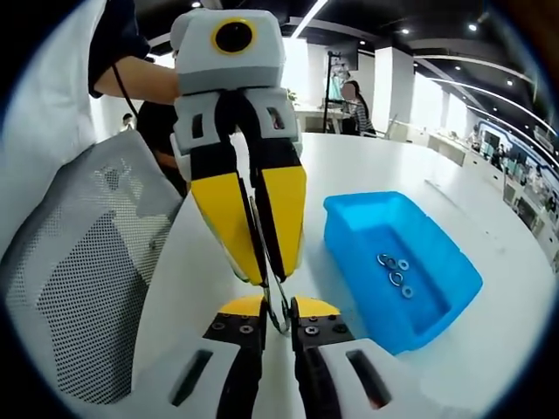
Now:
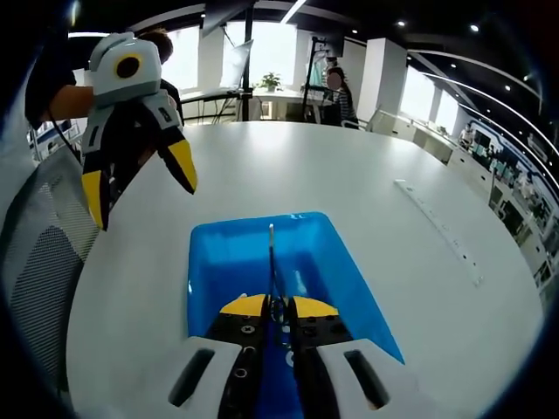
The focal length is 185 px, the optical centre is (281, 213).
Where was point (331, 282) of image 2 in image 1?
[413, 239]
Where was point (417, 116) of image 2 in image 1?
[429, 123]
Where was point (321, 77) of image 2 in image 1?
[339, 90]
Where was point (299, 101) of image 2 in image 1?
[319, 115]
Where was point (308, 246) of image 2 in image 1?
[390, 219]
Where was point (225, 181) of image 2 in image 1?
hidden
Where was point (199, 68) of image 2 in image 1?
hidden
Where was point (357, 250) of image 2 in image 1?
hidden
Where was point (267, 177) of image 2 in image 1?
[334, 177]
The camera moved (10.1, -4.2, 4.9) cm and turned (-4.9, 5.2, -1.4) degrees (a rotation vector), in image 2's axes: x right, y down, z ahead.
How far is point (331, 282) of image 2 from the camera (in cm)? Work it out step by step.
In image 1: (413, 239)
Lens distortion: too large to triangulate
Depth ≈ 15.2 cm
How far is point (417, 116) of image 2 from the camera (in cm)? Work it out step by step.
In image 1: (429, 123)
Lens distortion: too large to triangulate
Depth ≈ 335.8 cm
